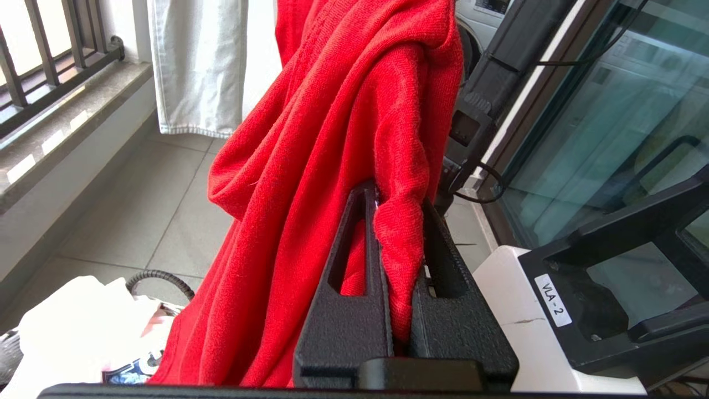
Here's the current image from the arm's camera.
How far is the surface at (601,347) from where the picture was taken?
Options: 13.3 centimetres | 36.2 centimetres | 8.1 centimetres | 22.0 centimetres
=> 22.0 centimetres
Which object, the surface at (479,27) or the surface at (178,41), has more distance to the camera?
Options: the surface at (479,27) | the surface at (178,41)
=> the surface at (479,27)
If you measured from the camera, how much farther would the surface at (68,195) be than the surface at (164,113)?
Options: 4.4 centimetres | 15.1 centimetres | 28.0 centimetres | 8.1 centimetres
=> 15.1 centimetres
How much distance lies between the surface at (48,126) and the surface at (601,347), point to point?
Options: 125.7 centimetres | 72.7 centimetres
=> 125.7 centimetres
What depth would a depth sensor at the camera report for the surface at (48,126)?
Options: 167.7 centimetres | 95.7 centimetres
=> 95.7 centimetres
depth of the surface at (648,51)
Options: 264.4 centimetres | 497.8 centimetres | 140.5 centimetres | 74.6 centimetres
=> 140.5 centimetres
